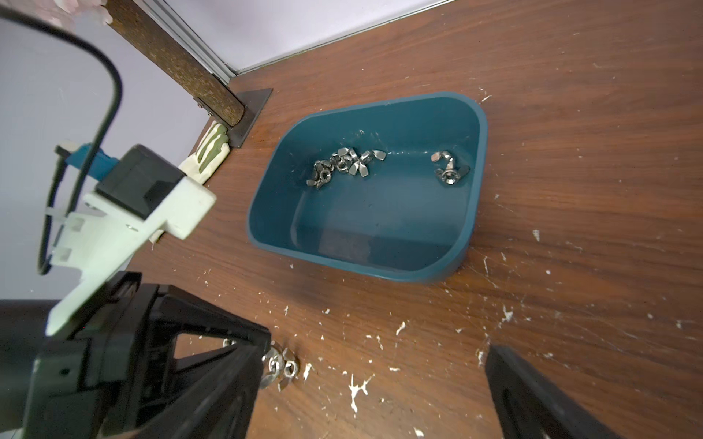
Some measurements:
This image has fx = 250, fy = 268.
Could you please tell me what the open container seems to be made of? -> It seems to be made of plastic.
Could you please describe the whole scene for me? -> A blue-green plastic bin sits on a brown wood-grain surface, with small shiny metal pieces that look like wing nuts inside it. A black robot gripper with a white mount and cables reaches in from the left, with more of the metal pieces near it. The surface is scattered with pale marks or flecks, and there is a light-coloured panel behind.
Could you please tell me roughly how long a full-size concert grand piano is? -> A concert grand piano is roughly 2.7 metres long.
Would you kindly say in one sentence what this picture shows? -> It shows a black robotic gripper beside an open bin holding some small metal hardware on a wood-grain surface.
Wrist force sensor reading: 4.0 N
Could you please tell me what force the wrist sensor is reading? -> The wrist force sensor reads 4.0 N.
Can you tell which is nearer the fingertips, the wing nut located at 282,365 or the dark teal storage box located at 468,224? -> The dark teal storage box
